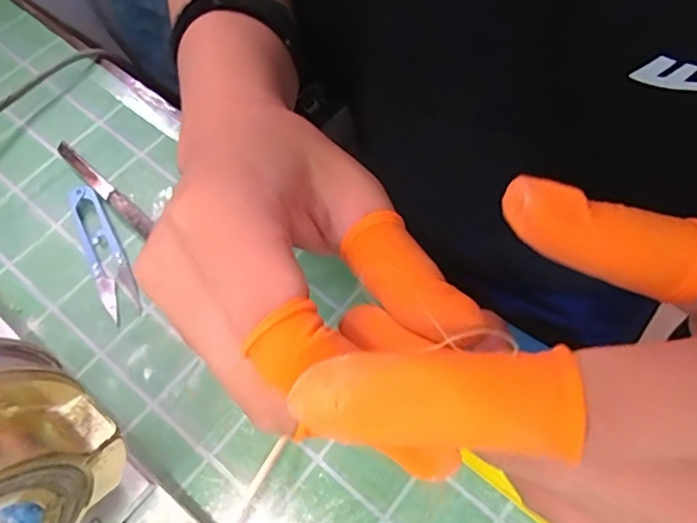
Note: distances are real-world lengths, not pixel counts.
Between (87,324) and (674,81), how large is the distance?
342 millimetres

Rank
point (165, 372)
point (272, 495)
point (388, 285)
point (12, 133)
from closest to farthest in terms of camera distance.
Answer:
1. point (388, 285)
2. point (272, 495)
3. point (165, 372)
4. point (12, 133)

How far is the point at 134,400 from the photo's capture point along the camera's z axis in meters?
0.33

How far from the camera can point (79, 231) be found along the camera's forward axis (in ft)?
1.25

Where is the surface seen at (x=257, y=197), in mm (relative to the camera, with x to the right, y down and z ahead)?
(-25, -17, 151)

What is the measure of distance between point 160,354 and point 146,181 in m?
0.13

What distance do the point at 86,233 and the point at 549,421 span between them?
13.90 inches

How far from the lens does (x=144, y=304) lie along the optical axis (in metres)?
0.36

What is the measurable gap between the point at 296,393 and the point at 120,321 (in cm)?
26.8

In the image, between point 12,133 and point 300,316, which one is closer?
point 300,316

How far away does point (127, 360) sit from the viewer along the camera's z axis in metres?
0.34

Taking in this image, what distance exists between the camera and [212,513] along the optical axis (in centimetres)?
30.5

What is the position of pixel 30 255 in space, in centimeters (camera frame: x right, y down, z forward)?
(-21.3, -0.4, 37.5)

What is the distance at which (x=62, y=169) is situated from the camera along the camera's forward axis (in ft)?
1.32

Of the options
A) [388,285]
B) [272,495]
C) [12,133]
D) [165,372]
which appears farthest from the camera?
[12,133]

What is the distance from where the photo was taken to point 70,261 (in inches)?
14.72

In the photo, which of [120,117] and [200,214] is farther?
[120,117]

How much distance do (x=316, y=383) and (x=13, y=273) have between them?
12.94 inches

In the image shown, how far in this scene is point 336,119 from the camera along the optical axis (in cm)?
32.5

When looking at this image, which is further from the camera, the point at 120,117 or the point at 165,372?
the point at 120,117

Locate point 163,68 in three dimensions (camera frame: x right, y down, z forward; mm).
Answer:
(-246, -257, 744)

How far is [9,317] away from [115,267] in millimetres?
71

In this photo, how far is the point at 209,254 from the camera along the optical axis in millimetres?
144
